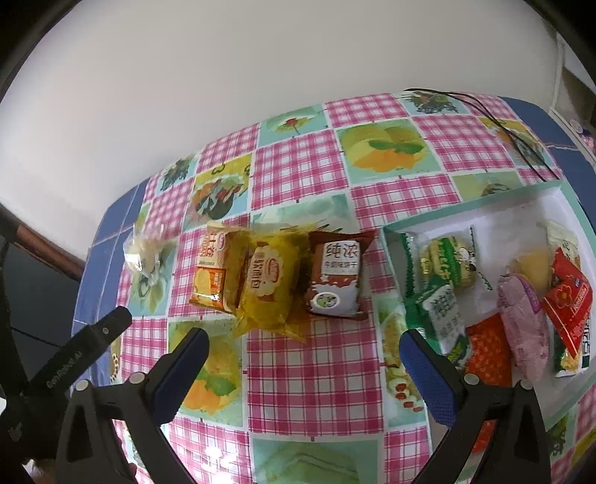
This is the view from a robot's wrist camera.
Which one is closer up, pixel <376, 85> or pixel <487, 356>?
Pixel <487, 356>
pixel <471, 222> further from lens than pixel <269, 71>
No
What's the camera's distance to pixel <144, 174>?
44.4 cm
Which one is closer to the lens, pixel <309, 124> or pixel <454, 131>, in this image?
Pixel <454, 131>
